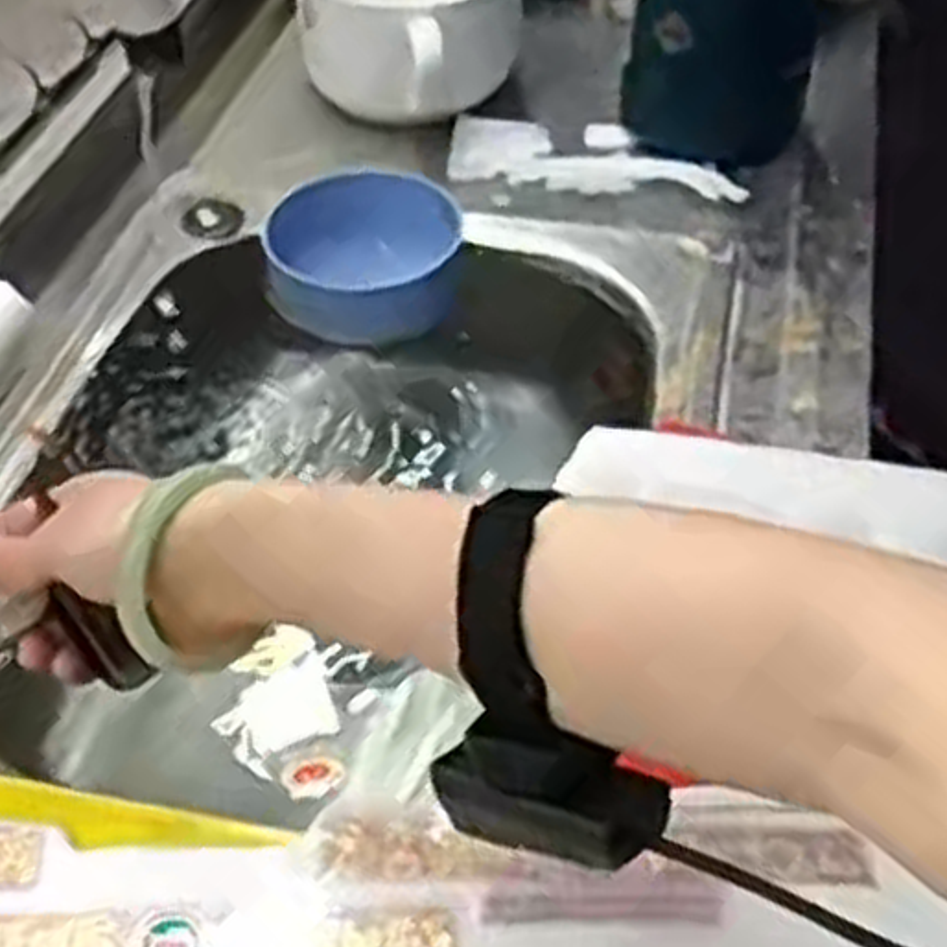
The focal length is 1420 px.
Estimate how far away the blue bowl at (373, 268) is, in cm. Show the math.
Edge pixels: (261, 243), (463, 243)
Real span ≈ 11.5 cm
Span in pixels = 463 - 261 = 202 px
Depth = focal length × real span / span in pixels = 1420 × 11.5 / 202 = 80.8 cm
